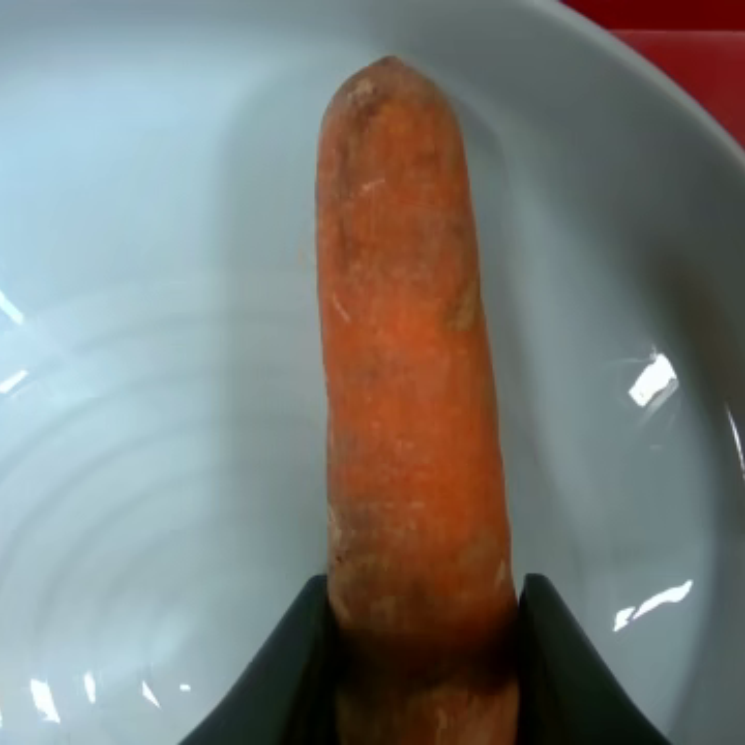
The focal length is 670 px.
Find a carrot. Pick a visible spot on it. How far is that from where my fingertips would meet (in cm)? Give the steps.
Where the fingertips would meet: pixel (428, 611), depth ≈ 9.5 cm
Carrot: pixel (423, 601), depth ≈ 7.8 cm
Forward = object depth - fingertip depth = 7.8 - 9.5 = -1.7 cm
Right of the fingertips ≈ 0.0 cm
Down from the fingertips ≈ -0.7 cm
Distance = sqrt(forward^2 + right^2 + down^2) = sqrt((-1.7)^2 + 0.0^2 + (-0.7)^2) = 1.8 cm
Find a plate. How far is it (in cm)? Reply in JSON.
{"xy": [50, 381], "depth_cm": 8.6}
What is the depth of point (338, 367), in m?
0.081
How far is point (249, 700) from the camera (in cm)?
6.1
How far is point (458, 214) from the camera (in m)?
0.082
